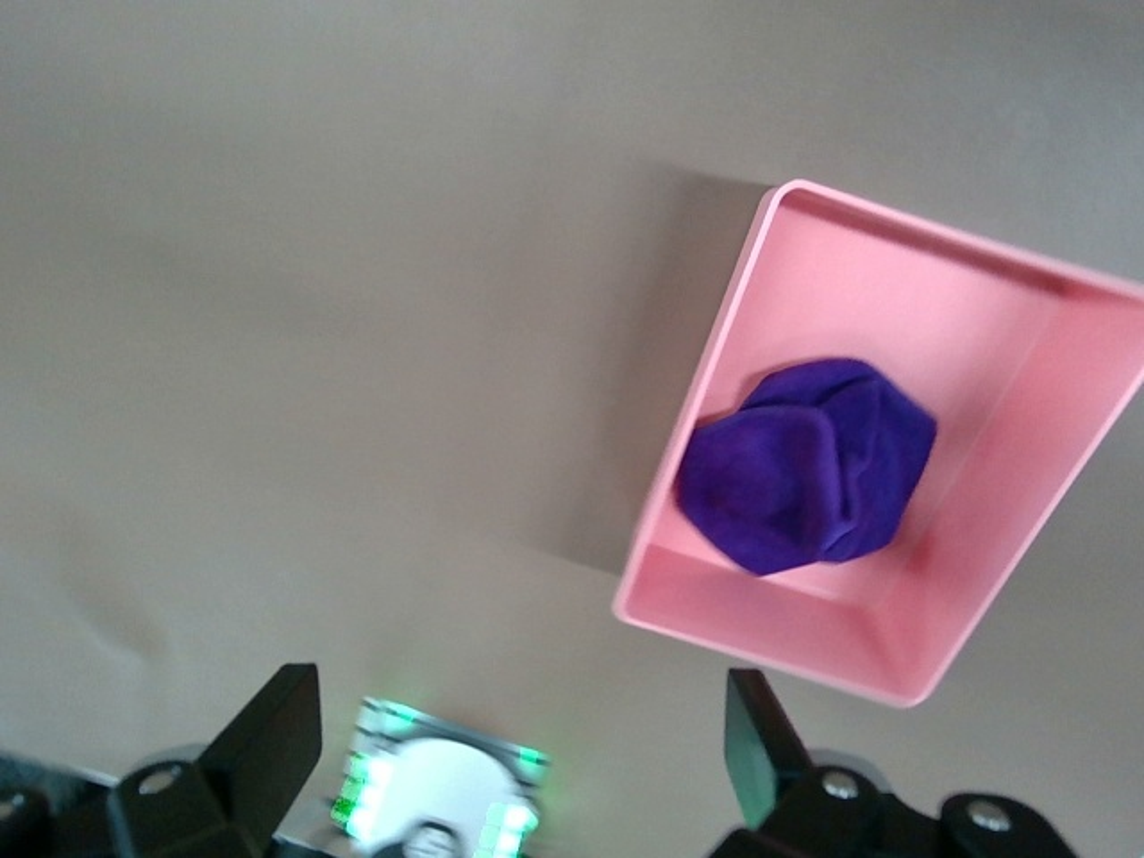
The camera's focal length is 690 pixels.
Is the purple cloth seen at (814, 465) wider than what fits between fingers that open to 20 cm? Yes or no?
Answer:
no
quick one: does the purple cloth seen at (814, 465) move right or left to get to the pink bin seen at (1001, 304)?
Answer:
right
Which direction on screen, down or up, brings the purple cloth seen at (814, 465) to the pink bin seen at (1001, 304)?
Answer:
up
